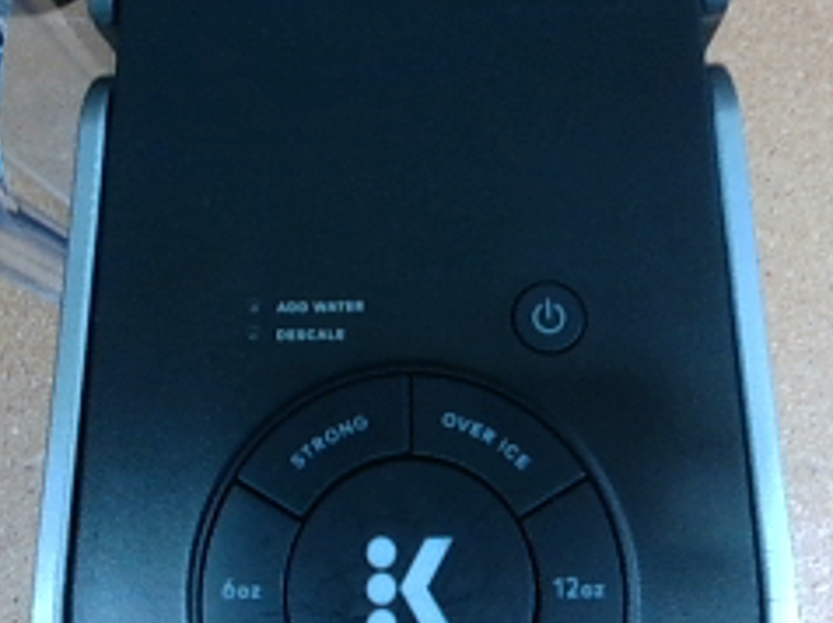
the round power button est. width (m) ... 0.01
